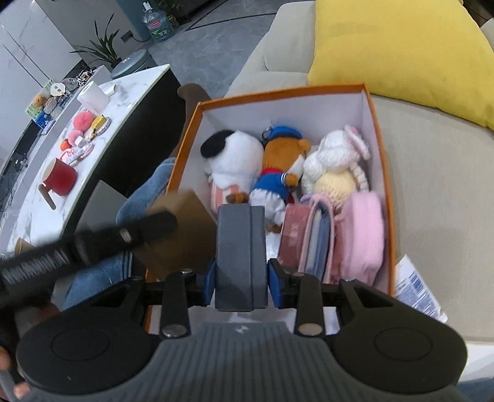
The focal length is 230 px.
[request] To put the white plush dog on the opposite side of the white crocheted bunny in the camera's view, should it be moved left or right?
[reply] Right
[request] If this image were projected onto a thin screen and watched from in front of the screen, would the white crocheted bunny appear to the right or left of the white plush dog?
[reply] Right
